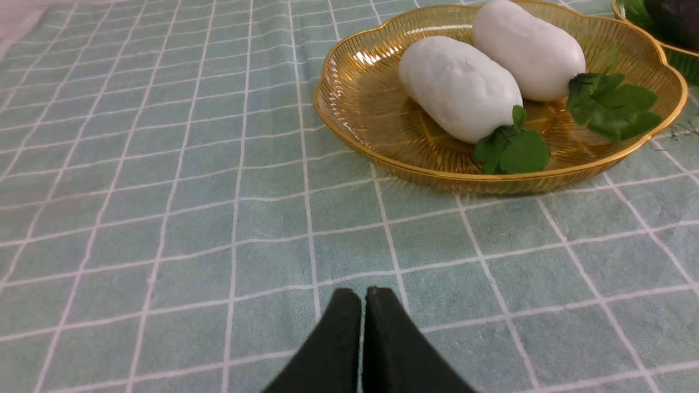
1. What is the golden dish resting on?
A checkered cloth
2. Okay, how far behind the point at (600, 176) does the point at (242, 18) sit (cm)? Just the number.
25.4
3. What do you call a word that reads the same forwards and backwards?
A palindrome
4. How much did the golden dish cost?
Can't tell from the photo
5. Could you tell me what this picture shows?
A black gripper points toward a table with a grid-patterned cloth, where a golden scalloped dish holds two white, rounded objects with green leaves.
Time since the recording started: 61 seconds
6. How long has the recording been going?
It has been going for 61 seconds.
